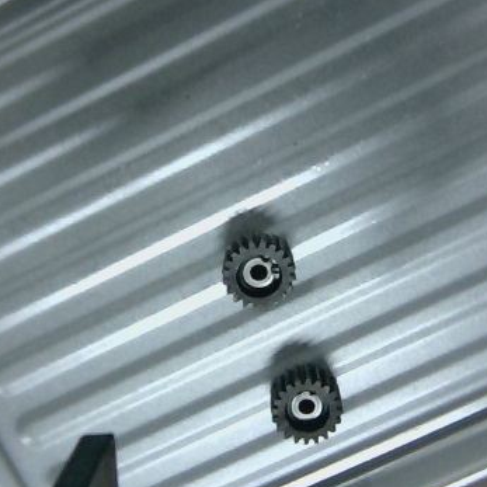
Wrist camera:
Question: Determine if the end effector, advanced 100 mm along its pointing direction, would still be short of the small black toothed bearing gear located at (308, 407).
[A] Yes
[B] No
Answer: B

